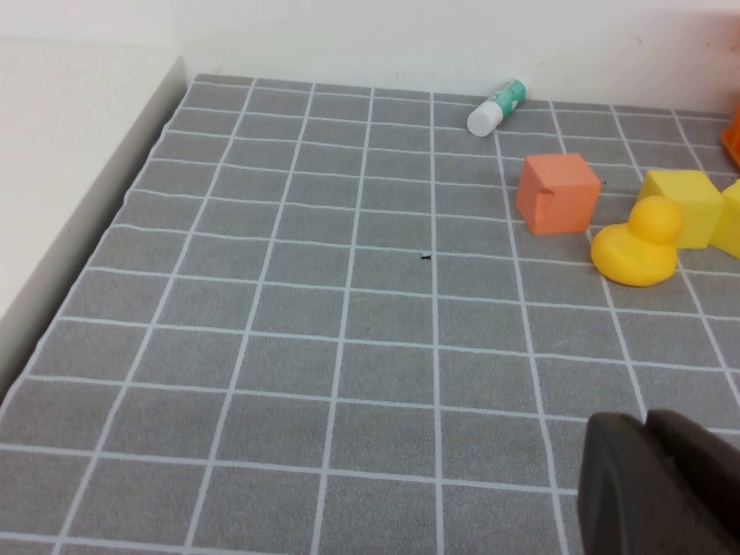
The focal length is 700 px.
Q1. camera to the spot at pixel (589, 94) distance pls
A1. 58.4 cm or so.

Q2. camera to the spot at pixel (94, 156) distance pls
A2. 47.4 cm or so.

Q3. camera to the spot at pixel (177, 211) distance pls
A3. 45.1 cm or so.

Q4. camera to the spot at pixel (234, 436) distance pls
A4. 31.9 cm or so.

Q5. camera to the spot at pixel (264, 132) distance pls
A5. 53.3 cm or so.

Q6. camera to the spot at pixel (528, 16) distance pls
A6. 54.9 cm or so.

